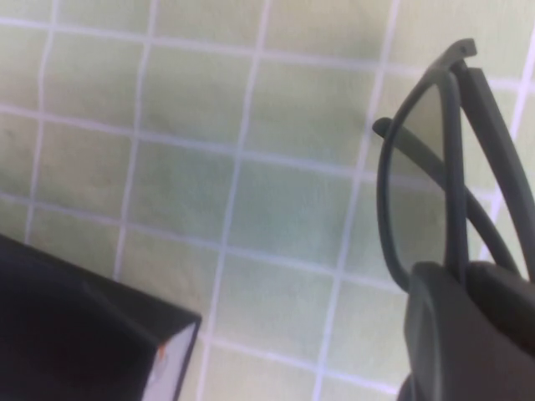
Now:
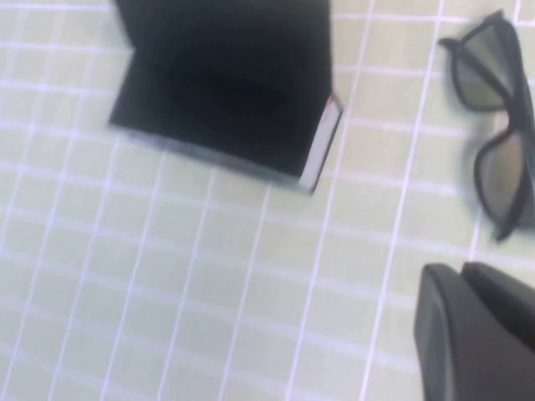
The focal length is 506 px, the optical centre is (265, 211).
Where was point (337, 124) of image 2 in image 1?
[191, 346]
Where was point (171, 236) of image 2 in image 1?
out of view
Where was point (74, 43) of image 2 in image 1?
out of view
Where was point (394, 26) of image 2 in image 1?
[280, 177]
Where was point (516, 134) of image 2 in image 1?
out of view
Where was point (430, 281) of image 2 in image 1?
on the gripper
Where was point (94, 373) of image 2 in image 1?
out of view
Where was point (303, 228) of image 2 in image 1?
out of view
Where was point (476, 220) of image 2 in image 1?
out of view
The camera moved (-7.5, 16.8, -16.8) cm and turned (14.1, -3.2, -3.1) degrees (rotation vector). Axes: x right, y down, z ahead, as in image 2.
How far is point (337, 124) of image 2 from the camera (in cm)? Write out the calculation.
Match in image 1: (191, 346)
Lens distortion: small
With the camera's turn undone = (191, 346) rotated by (-14.1, 3.2, 3.1) degrees = (202, 486)
Disparity in y = 486 - 124 = 362 px
Pixels from centre = 486 - 211 = 275 px
Depth = (focal length * move down - pixels from centre * move ahead) / disparity = (506 * 16.8 - 275 * (-16.8)) / 362 = (8500.8 - (-4620)) / 362 = 13120.8 / 362 = 36.2 cm
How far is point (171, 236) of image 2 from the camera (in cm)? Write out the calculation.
Match in image 1: out of view, so can't triangulate
Depth by eye: about 39.4 cm
